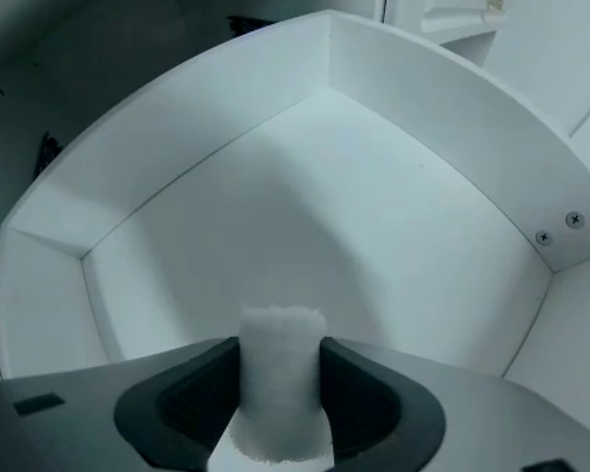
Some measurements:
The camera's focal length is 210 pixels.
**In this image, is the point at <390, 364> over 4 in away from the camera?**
Nope

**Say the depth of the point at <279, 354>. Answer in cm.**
9.7

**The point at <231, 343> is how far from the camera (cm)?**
9.6

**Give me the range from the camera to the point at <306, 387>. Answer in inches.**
3.7

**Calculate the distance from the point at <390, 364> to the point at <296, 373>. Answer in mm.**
45

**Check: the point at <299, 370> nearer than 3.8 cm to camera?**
Nope

